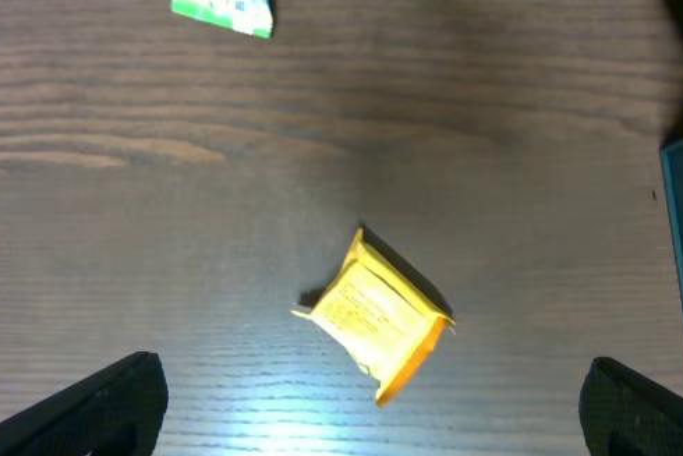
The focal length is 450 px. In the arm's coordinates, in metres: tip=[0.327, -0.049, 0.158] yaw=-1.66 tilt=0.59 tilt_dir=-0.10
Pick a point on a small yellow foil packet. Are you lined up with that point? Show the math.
Small yellow foil packet: pixel (374, 313)
Where the gripper would land: (365, 318)
Offset right in the image ≈ 0.005 m
Offset up in the image ≈ 0.003 m
Image right, in the arm's axes = (cos(yaw), sin(yaw)) = (cos(-1.66), sin(-1.66)) = (-0.089, -0.996)
Image up, in the arm's axes = (-sin(yaw), cos(yaw)) = (0.996, -0.089)
Move = offset right * image right + offset up * image up = 0.005 * (-0.089, -0.996) + 0.003 * (0.996, -0.089) = (0.003, -0.005) m
New position = tip + move = (0.327, -0.049) + (0.003, -0.005) = (0.330, -0.054) m
Distance to move = sqrt(0.003^2 + (-0.005)^2) = 0.006 m
Lined up (within 0.02 m)? 0.006 < 0.02, so yes
